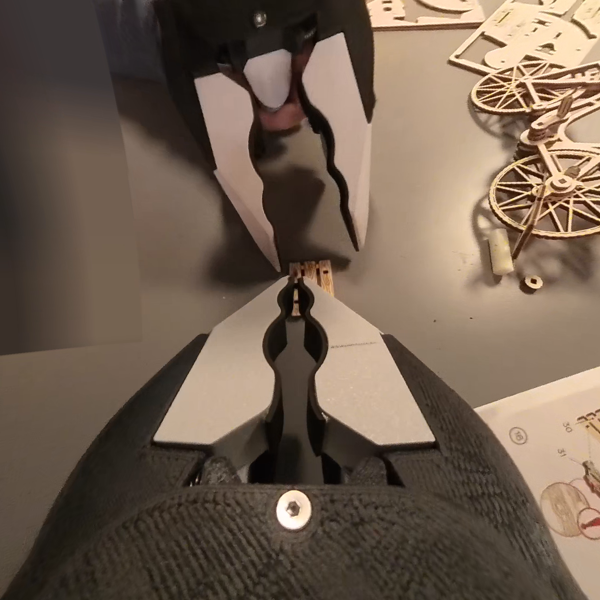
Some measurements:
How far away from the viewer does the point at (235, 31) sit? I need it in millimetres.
134 mm.
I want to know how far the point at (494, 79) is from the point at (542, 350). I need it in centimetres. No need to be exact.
22 cm.
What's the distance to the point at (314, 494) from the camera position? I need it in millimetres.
52 mm.
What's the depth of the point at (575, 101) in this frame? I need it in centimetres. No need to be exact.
20 cm.
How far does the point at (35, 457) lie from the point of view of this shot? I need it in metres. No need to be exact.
0.14 m.
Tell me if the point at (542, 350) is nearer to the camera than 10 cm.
No.
